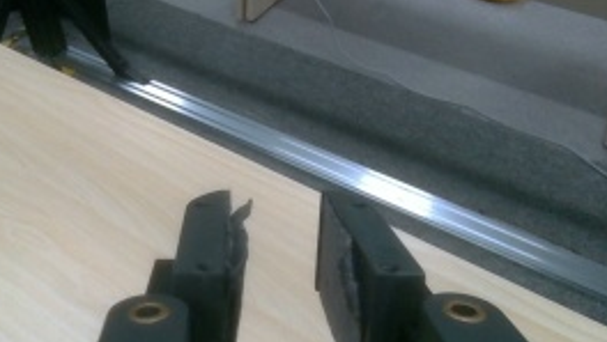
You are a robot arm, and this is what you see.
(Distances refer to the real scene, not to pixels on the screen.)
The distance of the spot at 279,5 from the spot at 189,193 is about 5.1 ft.
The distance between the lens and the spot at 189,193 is 1.3 ft.
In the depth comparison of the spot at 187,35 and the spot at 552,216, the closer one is the spot at 552,216.
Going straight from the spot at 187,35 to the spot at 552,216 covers 3.9 ft.
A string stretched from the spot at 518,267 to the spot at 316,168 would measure 1.7 ft.
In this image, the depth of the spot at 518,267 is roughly 3.9 ft.
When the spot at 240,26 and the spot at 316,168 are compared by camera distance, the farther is the spot at 240,26.
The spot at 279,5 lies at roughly 6.0 ft from the camera.
